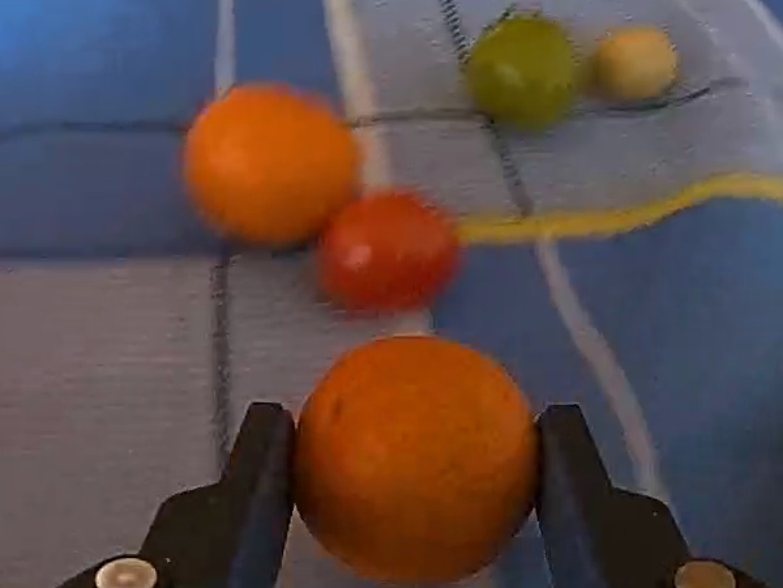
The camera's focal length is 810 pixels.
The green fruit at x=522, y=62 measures 1.3in across.
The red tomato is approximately 1.2in in width.
